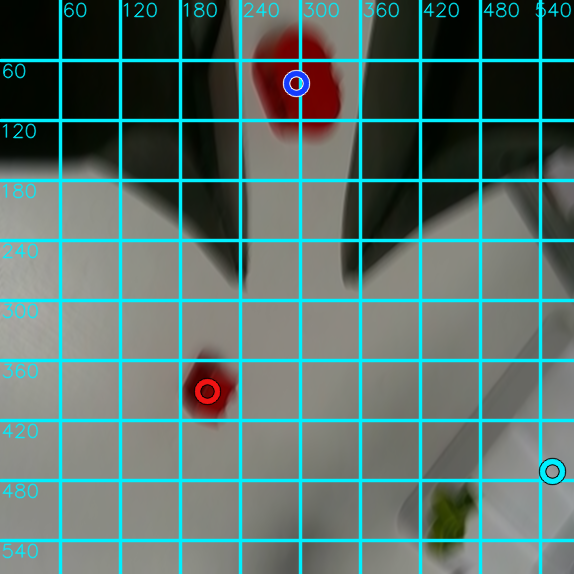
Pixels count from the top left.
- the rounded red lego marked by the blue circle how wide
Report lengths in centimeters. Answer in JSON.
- {"result_cm": 4.9}
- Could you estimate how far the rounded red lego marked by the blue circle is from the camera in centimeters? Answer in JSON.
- {"result_cm": 35.5}
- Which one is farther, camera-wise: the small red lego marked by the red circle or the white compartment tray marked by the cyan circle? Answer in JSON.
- {"result": "white compartment tray"}
